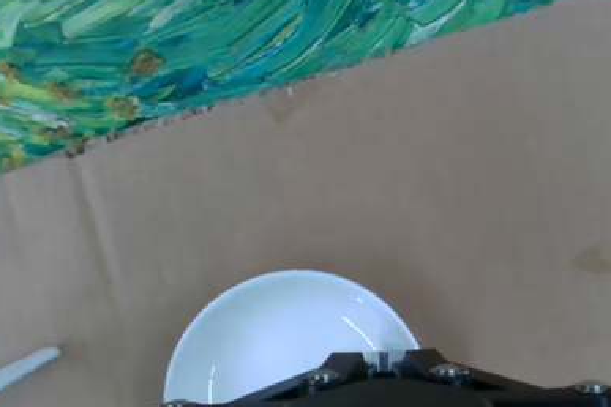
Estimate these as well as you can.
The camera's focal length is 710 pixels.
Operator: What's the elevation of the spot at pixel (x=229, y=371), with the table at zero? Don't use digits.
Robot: two centimetres
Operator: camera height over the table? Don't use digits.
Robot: twenty-nine centimetres
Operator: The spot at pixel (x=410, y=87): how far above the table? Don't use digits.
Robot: zero centimetres
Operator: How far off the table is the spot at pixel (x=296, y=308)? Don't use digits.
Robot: two centimetres
